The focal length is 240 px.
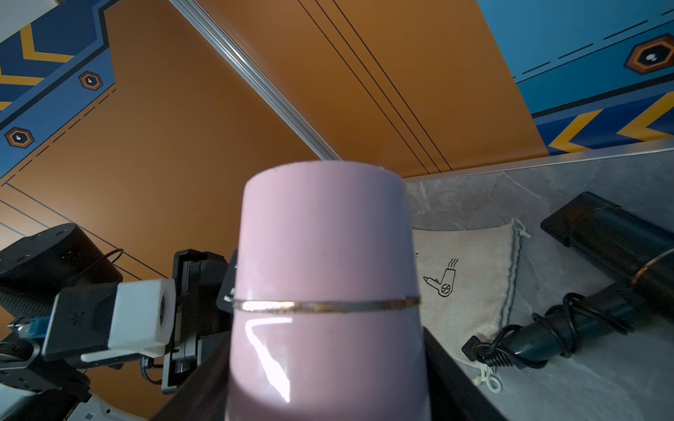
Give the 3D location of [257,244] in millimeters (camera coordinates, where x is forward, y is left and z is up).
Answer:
(71, 22, -11)

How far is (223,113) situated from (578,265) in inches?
34.81

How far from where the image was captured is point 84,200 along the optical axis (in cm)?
61.4

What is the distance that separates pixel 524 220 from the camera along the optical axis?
39.3 cm

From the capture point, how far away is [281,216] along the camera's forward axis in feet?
0.225

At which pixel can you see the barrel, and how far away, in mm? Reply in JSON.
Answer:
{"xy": [324, 237], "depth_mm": 66}

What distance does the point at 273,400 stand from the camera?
61 mm

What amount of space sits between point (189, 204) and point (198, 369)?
0.753 meters

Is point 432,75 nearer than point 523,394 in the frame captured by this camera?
No

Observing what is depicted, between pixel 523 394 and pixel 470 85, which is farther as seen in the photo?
pixel 470 85

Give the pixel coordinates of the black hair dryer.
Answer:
[612, 233]

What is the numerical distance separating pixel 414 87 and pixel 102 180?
2.689ft

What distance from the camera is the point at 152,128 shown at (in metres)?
0.681

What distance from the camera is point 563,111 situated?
389mm

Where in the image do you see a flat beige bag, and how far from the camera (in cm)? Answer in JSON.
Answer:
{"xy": [466, 276], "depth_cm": 40.0}

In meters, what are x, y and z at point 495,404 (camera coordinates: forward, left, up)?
(0.060, -0.043, -0.048)

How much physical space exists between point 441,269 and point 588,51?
361 millimetres

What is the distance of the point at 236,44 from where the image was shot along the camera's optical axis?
749mm

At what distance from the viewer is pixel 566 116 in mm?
392

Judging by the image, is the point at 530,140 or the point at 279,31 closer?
the point at 530,140
